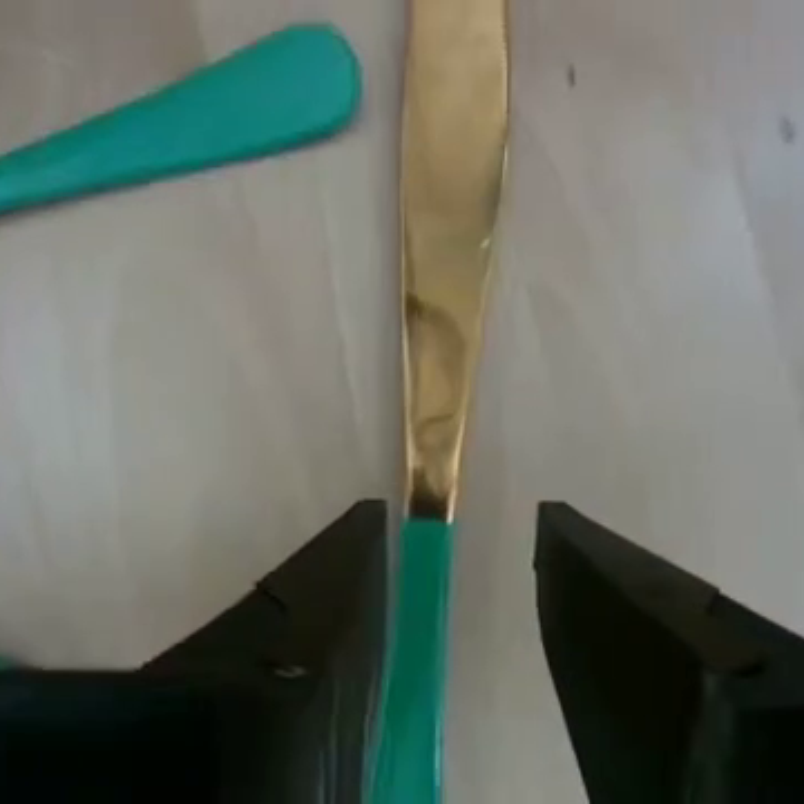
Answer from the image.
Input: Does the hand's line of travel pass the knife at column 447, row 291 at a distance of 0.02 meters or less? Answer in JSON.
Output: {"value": false}
